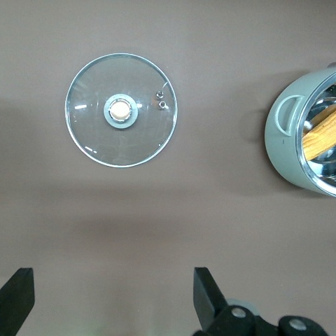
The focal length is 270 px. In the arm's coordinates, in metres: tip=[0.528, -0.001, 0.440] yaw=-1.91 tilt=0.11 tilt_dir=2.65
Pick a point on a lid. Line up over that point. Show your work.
Lid: pixel (121, 111)
Where the gripper would land: (130, 159)
Gap right in the picture ≈ -0.015 m
Gap up in the picture ≈ 0.106 m
Picture right, in the arm's axes = (cos(yaw), sin(yaw)) = (cos(-1.91), sin(-1.91)) = (-0.333, -0.943)
Picture up, in the arm's axes = (-sin(yaw), cos(yaw)) = (0.943, -0.333)
Move = gap right × picture right + gap up × picture up = -0.015 × (-0.333, -0.943) + 0.106 × (0.943, -0.333) = (0.105, -0.021) m
Target = tip + move = (0.528, -0.001) + (0.105, -0.021) = (0.633, -0.022) m
Length of the move = √(0.105² + (-0.021)²) = 0.107 m
Lined up before moving (within 0.02 m)? 0.107 ≥ 0.02, so no
